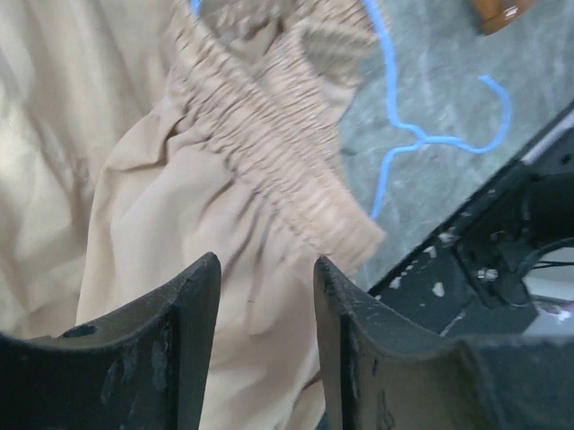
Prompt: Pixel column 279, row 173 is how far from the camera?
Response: 20 cm

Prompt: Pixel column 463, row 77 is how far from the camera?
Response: 33 cm

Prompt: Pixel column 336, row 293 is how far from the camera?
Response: 10 cm

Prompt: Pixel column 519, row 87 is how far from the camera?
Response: 35 cm

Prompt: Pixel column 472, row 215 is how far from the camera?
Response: 32 cm

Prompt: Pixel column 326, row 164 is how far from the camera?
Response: 20 cm

